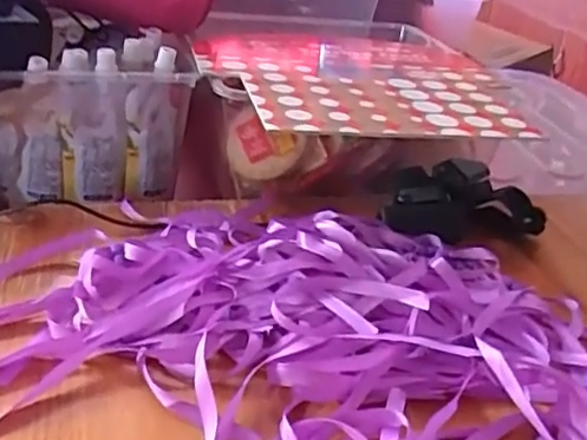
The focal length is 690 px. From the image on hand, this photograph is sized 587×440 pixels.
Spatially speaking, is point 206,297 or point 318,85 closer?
point 206,297

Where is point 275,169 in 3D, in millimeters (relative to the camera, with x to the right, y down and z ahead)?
(-17, -47, 633)

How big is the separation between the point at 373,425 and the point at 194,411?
0.097 metres

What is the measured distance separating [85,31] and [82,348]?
39.1 centimetres

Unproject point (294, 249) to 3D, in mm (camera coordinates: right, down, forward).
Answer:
(1, 20, 462)

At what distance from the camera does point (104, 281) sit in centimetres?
44.8

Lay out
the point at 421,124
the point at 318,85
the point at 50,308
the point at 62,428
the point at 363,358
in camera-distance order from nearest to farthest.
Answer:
the point at 62,428 < the point at 363,358 < the point at 50,308 < the point at 421,124 < the point at 318,85

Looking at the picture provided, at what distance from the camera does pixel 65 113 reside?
1.945ft

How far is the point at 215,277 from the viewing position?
1.485ft

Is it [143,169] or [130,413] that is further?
[143,169]

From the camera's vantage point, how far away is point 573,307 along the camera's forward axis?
1.595ft

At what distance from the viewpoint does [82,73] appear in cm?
57.9

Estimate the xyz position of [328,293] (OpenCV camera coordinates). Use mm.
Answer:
(23, 47, 445)

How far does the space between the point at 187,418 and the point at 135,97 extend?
0.329m

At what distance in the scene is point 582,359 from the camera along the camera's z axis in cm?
44.2

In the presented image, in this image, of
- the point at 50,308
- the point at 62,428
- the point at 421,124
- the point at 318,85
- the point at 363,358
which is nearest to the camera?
the point at 62,428

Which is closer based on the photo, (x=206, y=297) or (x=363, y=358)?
(x=363, y=358)

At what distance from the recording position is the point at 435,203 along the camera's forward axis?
56.8 centimetres

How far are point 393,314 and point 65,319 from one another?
20.7 cm

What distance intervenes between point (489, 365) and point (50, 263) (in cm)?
31.0

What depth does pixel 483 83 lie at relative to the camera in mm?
659

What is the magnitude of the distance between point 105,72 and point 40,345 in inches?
10.33

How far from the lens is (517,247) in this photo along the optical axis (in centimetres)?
60.1
